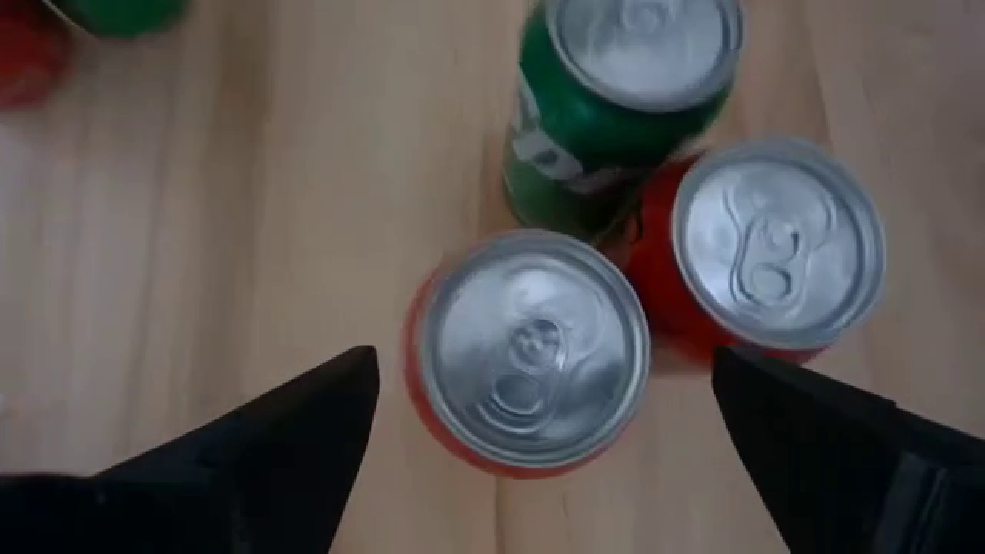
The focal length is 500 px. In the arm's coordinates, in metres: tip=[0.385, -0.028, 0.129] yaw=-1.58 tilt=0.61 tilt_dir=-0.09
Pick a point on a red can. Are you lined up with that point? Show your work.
Red can: at (36, 40)
Where the gripper would land, going straight down: (538, 370)
Offset right in the picture ≈ -0.223 m
Offset up in the picture ≈ 0.162 m
Picture right, in the arm's axes = (cos(yaw), sin(yaw)) = (cos(-1.58), sin(-1.58)) = (-0.009, -1.000)
Picture up, in the arm's axes = (-sin(yaw), cos(yaw)) = (1.000, -0.009)
Move = offset right × picture right + offset up × picture up = -0.223 × (-0.009, -1.000) + 0.162 × (1.000, -0.009) = (0.164, 0.222) m
Target = tip + move = (0.385, -0.028) + (0.164, 0.222) = (0.549, 0.194) m
Length of the move = √(0.164² + 0.222²) = 0.276 m
Lined up (within 0.02 m)? 0.276 ≥ 0.02, so no
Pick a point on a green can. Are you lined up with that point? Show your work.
Green can: at (627, 60)
Where the gripper would land, going straight down: (538, 370)
Offset right in the picture ≈ 0.025 m
Offset up in the picture ≈ 0.080 m
Picture right, in the arm's axes = (cos(yaw), sin(yaw)) = (cos(-1.58), sin(-1.58)) = (-0.009, -1.000)
Picture up, in the arm's axes = (-sin(yaw), cos(yaw)) = (1.000, -0.009)
Move = offset right × picture right + offset up × picture up = 0.025 × (-0.009, -1.000) + 0.080 × (1.000, -0.009) = (0.080, -0.026) m
Target = tip + move = (0.385, -0.028) + (0.080, -0.026) = (0.465, -0.054) m
Length of the move = √(0.080² + (-0.026)²) = 0.084 m
Lined up (within 0.02 m)? 0.084 ≥ 0.02, so no
